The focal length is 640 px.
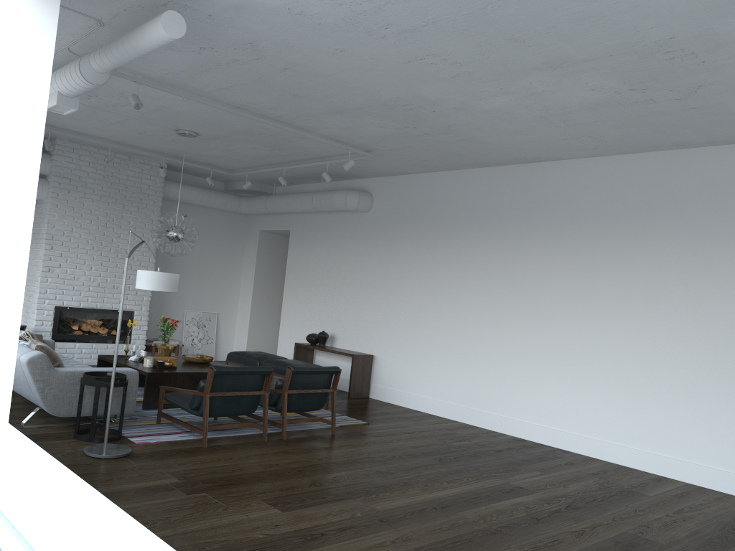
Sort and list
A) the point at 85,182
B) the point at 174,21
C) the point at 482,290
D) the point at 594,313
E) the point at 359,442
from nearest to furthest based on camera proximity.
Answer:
the point at 174,21 < the point at 359,442 < the point at 594,313 < the point at 482,290 < the point at 85,182

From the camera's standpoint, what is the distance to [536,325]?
288 inches

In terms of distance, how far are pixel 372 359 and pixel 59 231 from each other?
482 cm

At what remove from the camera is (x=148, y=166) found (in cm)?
992

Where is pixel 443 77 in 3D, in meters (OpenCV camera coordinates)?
(0.61, -1.57, 5.06)

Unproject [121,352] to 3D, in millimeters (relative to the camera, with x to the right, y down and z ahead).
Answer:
(-3770, 1183, 9762)

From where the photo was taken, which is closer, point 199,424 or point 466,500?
point 466,500

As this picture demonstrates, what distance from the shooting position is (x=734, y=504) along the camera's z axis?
213 inches

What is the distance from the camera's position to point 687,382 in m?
6.10

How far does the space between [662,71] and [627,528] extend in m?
3.23

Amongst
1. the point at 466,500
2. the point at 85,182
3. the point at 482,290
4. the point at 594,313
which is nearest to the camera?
the point at 466,500

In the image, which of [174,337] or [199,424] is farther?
[174,337]

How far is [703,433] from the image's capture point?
5954 millimetres

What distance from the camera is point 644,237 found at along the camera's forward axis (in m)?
6.53

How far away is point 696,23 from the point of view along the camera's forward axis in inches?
147

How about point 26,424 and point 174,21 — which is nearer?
point 174,21

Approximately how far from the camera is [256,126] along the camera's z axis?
284 inches

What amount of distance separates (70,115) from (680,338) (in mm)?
7201

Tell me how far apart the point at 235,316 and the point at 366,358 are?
3.73m

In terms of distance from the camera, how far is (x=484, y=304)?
7.87 m

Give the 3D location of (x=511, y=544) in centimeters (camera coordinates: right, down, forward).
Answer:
(89, 166, 392)

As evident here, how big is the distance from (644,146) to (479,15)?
3.24 m

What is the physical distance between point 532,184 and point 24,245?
5.74m
